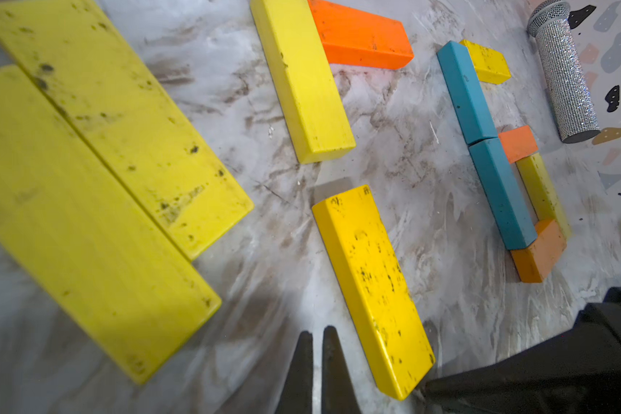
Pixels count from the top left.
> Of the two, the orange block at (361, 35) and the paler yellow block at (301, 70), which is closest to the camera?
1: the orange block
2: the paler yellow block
2
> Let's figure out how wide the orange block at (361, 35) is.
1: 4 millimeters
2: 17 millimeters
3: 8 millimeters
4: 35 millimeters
4
